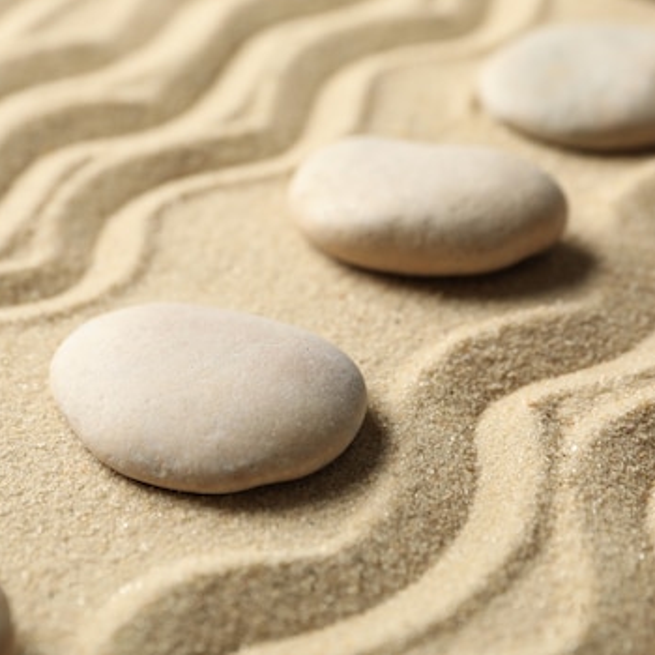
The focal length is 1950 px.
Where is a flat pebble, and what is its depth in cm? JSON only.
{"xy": [206, 397], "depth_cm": 26.9}
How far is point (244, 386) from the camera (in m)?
0.271
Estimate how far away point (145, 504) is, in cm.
26.6
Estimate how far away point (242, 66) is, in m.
0.369
